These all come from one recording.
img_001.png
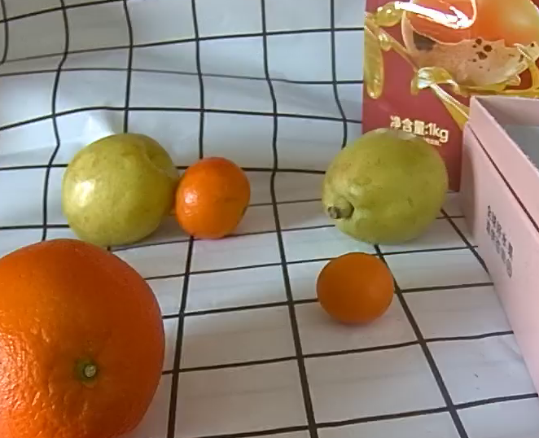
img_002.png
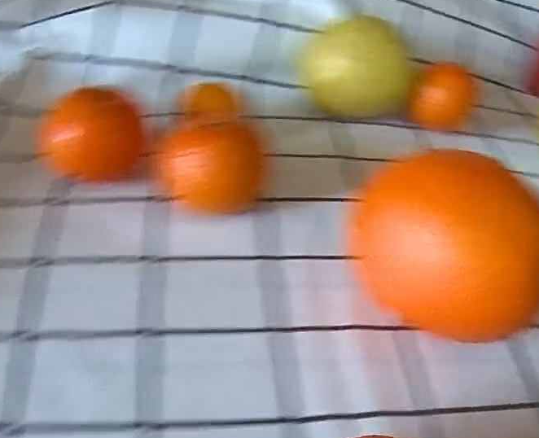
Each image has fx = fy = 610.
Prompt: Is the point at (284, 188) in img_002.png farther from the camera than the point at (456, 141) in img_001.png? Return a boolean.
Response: false

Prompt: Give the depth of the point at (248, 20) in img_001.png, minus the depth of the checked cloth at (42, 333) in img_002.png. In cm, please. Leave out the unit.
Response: 20.1

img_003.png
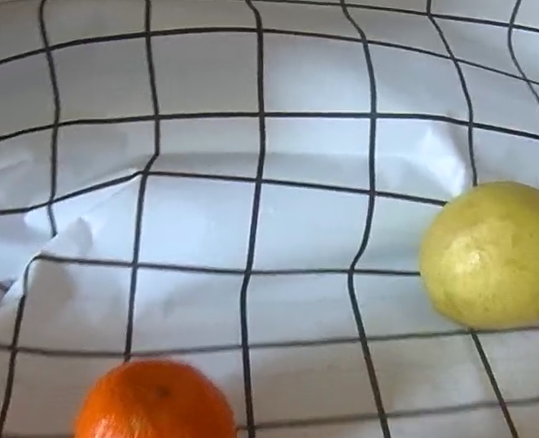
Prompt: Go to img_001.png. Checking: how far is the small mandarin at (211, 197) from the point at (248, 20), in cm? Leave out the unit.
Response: 16.5

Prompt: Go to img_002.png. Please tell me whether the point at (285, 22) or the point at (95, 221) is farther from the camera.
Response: point at (285, 22)

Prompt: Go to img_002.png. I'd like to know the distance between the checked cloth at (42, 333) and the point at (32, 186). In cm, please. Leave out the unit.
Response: 9.3

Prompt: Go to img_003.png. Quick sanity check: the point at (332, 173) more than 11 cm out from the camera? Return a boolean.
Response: true

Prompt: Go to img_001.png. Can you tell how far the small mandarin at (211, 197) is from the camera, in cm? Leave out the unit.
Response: 30.8

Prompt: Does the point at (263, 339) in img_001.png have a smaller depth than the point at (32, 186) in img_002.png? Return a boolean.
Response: true

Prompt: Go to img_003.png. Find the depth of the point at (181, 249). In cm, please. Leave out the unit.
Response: 24.5

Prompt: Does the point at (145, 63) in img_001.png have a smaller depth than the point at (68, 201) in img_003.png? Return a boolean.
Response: false

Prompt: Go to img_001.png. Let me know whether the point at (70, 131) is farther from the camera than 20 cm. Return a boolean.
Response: true

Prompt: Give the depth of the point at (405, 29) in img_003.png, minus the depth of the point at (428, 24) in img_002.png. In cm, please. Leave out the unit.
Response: -10.5

